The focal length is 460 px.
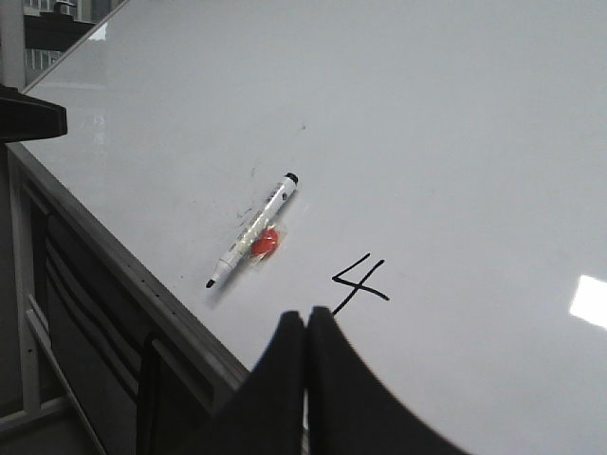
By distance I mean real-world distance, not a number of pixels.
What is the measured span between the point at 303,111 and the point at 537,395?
35.4 centimetres

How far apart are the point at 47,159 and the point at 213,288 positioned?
1.421ft

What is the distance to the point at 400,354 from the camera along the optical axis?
12.79 inches

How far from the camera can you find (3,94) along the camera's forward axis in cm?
33.4

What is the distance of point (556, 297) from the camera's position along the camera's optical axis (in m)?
0.307

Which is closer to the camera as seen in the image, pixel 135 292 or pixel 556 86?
pixel 556 86

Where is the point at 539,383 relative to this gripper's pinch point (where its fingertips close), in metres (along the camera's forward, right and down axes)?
(0.166, 0.140, 0.069)

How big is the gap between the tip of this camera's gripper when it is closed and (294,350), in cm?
2.7

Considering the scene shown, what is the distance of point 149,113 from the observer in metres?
0.650

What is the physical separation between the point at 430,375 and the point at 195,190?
1.057ft

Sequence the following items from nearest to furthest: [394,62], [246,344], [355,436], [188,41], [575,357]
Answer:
[355,436] < [575,357] < [246,344] < [394,62] < [188,41]

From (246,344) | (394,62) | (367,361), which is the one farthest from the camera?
(394,62)

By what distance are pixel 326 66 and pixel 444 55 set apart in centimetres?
13.7

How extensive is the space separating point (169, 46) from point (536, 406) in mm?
693

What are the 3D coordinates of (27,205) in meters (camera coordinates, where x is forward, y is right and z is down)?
(0.967, -0.578, -0.026)

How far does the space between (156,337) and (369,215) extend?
0.290 m

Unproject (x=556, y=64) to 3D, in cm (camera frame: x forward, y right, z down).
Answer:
(40.4, 21.5, -13.2)

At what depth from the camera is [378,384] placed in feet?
0.256

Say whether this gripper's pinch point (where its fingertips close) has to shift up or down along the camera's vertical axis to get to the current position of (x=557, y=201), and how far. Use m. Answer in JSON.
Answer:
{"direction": "up", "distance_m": 0.044}

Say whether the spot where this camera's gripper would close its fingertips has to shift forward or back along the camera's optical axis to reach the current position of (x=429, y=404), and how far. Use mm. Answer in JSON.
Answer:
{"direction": "forward", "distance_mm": 183}

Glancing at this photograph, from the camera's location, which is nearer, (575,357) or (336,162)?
(575,357)

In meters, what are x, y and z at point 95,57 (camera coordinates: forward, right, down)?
(0.835, -0.378, -0.286)

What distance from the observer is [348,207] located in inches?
16.36

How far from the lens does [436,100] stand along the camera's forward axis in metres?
0.441

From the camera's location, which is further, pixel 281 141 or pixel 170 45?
pixel 170 45

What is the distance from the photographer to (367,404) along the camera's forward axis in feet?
0.238

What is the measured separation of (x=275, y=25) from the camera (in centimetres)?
64.1
